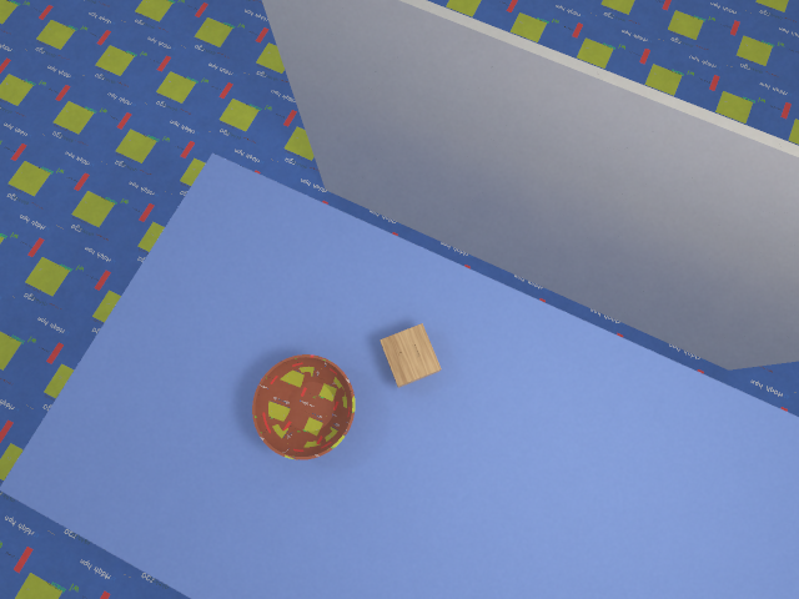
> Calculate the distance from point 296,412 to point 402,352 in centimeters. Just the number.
22.7
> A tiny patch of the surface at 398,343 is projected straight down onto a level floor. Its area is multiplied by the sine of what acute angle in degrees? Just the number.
90
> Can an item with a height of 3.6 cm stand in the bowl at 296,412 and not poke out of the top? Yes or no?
yes
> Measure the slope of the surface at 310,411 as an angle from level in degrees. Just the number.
0
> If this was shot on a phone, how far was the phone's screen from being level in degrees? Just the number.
13
